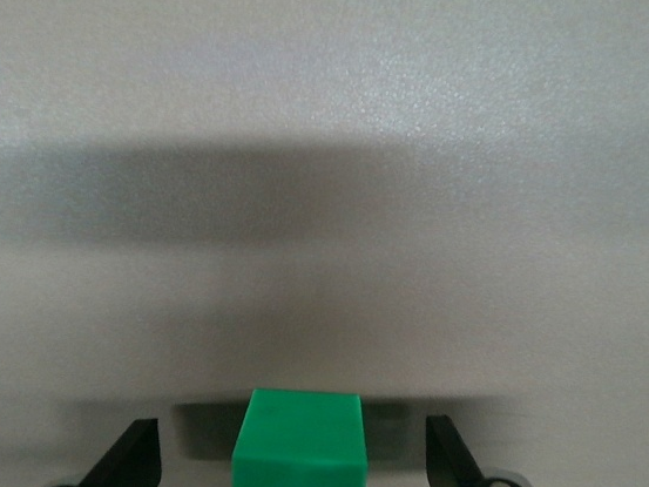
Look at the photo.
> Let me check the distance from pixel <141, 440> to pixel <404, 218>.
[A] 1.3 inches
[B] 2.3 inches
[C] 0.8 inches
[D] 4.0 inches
D
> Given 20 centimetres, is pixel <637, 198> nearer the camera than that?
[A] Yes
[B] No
A
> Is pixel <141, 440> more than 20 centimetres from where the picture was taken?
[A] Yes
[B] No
B
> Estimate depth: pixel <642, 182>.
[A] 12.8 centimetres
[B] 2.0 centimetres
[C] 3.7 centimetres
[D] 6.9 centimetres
A
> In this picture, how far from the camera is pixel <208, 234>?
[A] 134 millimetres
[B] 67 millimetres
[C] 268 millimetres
A
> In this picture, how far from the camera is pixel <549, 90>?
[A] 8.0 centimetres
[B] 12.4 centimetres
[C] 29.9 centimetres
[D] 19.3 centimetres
B
